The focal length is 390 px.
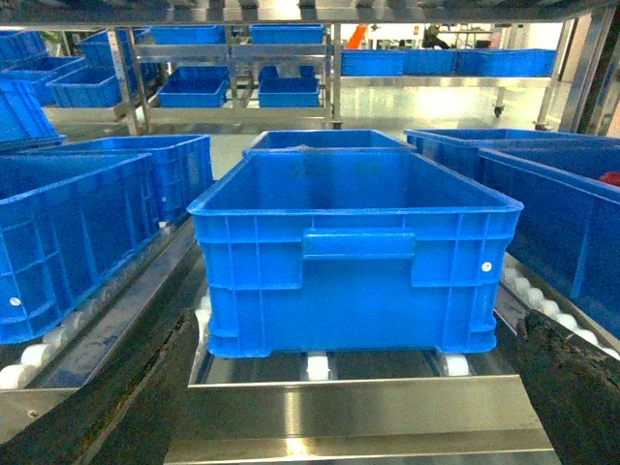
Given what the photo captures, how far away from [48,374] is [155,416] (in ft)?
1.46

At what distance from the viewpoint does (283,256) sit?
0.36 metres

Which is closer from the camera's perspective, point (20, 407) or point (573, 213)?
point (20, 407)

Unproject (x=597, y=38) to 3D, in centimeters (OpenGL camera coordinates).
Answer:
(67.0, 49.0, -93.1)

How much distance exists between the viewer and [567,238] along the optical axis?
527mm

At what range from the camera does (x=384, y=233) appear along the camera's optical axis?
13.71 inches

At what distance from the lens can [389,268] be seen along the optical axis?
374 mm

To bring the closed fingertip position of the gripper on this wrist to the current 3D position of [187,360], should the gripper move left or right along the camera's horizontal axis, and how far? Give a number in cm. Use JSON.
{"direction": "left", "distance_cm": 4.0}

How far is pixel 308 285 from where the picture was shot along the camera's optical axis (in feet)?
1.24

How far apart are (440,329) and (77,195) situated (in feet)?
1.58

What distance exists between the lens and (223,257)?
36.4cm

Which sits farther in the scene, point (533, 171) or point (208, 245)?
point (533, 171)

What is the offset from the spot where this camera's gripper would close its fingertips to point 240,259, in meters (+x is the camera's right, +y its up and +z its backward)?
(-0.083, 0.005, -0.263)

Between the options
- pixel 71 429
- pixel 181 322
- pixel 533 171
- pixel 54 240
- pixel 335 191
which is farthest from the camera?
pixel 335 191

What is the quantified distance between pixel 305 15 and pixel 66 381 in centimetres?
98.0

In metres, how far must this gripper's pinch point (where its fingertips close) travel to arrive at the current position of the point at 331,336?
0.31

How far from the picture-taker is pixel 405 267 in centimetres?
37.4

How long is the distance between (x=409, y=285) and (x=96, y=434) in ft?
1.13

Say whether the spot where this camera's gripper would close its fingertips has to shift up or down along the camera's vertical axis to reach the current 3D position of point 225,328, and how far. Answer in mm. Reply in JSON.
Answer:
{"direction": "down", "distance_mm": 68}

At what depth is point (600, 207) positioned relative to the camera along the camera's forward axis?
0.46 m

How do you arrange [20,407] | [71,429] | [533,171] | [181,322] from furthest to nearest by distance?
[533,171] > [20,407] > [181,322] > [71,429]

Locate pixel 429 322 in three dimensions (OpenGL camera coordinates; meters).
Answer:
(0.114, -0.085, -0.399)

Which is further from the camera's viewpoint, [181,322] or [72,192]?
[72,192]

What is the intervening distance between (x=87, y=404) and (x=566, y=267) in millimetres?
603

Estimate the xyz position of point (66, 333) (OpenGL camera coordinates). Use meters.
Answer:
(-0.311, -0.115, -0.469)

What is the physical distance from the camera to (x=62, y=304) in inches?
18.65

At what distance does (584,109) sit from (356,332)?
38.31 inches
